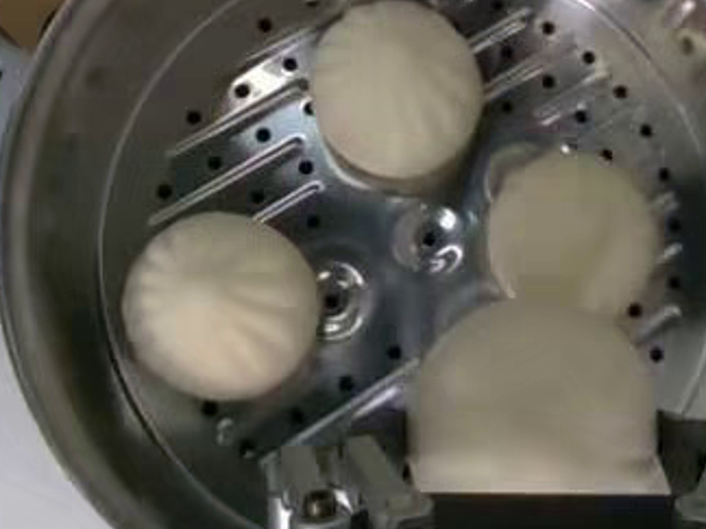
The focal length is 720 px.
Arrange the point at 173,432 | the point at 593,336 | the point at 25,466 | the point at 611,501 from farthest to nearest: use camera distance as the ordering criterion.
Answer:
the point at 25,466 → the point at 173,432 → the point at 593,336 → the point at 611,501

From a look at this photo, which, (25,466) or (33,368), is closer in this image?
(33,368)

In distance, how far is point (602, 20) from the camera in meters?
0.324

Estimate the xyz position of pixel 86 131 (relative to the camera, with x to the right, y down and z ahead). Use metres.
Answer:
(-0.102, -0.052, 0.307)

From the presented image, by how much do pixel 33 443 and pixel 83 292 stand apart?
20.0cm

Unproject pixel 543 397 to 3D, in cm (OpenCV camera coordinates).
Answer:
(5.7, 4.0, 20.8)

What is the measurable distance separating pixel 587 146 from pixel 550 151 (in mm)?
18

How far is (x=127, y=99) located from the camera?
0.330 m

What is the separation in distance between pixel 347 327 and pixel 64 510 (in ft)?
0.821

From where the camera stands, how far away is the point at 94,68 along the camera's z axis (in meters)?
0.298

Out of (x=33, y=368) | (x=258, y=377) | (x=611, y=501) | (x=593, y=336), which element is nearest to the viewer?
(x=611, y=501)

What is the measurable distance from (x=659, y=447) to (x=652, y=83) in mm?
189

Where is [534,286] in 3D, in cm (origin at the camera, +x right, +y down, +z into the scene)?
(7.4, 0.9, 28.3)

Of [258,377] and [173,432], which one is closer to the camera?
[258,377]

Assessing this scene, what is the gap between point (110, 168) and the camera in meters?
0.331

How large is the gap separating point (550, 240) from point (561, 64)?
0.331 ft

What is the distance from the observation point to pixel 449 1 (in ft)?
1.111

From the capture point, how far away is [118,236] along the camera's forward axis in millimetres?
333

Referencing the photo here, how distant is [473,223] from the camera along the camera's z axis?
1.062 ft

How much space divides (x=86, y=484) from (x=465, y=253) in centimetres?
17.0

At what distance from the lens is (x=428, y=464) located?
0.215 meters

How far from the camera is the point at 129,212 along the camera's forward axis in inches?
13.21

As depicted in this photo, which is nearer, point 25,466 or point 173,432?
point 173,432
